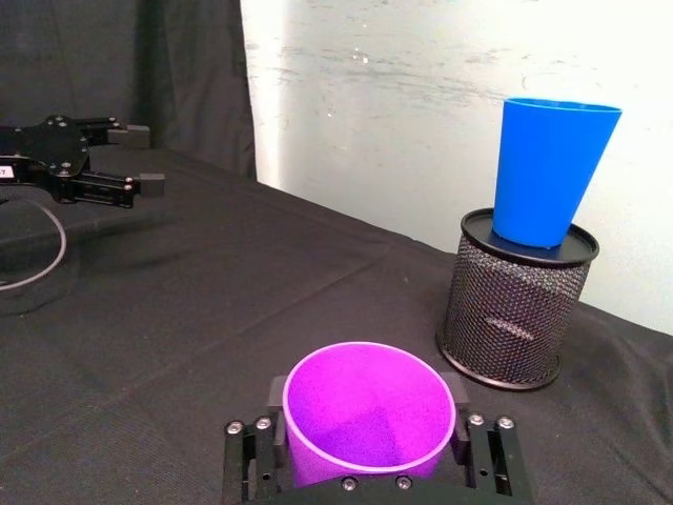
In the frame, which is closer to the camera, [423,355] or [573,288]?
[573,288]

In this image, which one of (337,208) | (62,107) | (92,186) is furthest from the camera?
(337,208)

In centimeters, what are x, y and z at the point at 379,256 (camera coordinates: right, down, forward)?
(4.6, 0.3, 44.4)

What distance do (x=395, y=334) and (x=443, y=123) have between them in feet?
1.71

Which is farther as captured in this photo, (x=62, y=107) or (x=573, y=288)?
(x=62, y=107)

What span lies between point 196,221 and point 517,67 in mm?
523

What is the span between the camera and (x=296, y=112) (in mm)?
958

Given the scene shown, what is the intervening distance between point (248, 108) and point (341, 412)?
88.2 cm

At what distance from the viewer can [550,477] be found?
21.8 centimetres

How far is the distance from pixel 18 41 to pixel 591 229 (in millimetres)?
937

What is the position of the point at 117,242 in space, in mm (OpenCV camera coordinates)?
(-233, -11, 439)

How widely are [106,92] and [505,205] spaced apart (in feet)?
2.47

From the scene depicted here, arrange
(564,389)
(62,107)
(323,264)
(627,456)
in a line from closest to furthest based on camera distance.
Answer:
(627,456)
(564,389)
(323,264)
(62,107)

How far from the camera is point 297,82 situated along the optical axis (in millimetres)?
927

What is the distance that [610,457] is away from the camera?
0.756 ft

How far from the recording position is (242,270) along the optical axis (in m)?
0.40

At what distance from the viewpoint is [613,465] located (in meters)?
0.23

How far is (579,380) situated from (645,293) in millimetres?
432

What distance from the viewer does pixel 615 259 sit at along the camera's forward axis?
61.8 centimetres

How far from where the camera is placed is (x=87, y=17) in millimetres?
682

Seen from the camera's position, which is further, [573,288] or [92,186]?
[92,186]

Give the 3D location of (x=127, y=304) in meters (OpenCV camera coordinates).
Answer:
(-0.170, 0.042, 0.337)

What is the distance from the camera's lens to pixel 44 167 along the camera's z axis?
299mm
